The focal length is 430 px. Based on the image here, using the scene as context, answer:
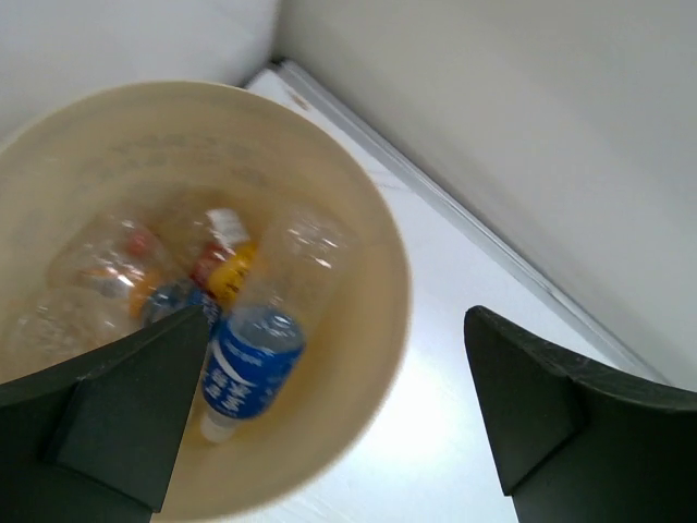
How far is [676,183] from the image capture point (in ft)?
1.434

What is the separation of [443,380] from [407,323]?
310 millimetres

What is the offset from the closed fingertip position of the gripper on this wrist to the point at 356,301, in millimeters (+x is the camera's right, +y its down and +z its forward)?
(10, 8, 162)

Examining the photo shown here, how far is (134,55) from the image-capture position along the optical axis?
1.098ft

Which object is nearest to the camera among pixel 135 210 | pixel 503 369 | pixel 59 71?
pixel 503 369

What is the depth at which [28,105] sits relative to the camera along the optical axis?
274 millimetres

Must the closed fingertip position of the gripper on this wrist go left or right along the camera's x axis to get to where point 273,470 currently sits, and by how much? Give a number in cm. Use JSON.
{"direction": "left", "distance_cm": 3.8}

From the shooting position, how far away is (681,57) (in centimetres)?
35.3

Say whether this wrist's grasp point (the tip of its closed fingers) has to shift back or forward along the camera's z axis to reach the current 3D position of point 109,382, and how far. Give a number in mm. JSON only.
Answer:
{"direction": "back", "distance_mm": 59}

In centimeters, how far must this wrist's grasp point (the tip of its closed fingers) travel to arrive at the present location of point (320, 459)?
11.7

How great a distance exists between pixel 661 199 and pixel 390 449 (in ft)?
1.339

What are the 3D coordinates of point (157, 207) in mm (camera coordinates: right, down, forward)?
(-155, -48, 338)

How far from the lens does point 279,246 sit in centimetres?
33.6

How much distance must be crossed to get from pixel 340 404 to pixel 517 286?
0.431 meters

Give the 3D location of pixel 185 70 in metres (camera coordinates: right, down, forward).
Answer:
(-0.164, -0.195, 0.418)

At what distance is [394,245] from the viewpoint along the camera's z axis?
27.1 centimetres

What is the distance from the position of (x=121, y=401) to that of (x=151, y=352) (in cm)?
1.6

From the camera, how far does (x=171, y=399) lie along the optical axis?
12.1 cm

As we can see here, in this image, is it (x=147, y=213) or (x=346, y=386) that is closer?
(x=346, y=386)

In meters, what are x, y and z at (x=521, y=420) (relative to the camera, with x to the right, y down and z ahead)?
(0.040, 0.036, 0.101)

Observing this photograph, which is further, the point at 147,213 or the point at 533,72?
the point at 533,72

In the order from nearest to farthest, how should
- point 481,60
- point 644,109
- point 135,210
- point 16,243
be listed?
point 16,243 → point 135,210 → point 644,109 → point 481,60

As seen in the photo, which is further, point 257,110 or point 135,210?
point 135,210

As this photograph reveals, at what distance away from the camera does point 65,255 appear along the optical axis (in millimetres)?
294

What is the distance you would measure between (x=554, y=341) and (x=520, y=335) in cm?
57.6

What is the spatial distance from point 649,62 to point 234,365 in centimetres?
42.6

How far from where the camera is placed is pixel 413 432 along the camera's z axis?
0.500 meters
